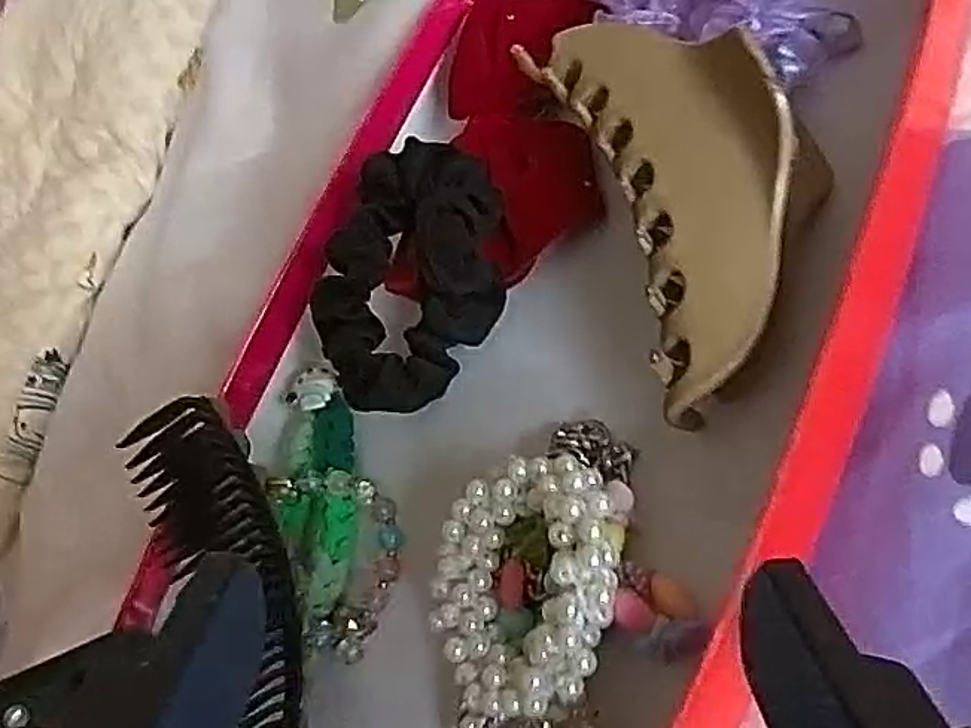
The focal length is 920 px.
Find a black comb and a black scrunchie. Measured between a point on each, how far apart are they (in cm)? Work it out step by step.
Black comb: at (192, 475), depth ~ 28.4 cm
Black scrunchie: at (425, 192), depth ~ 28.1 cm
Difference across the image ~ 11.7 cm
Depth difference = 28.4 - 28.1 = 0.3 cm
Total distance = sqrt(difference across the image**2 + depth difference**2) = sqrt(11.7**2 + 0.3**2) = 11.7 cm
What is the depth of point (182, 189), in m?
0.472
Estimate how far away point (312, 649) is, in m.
0.254
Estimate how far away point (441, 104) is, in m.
0.345
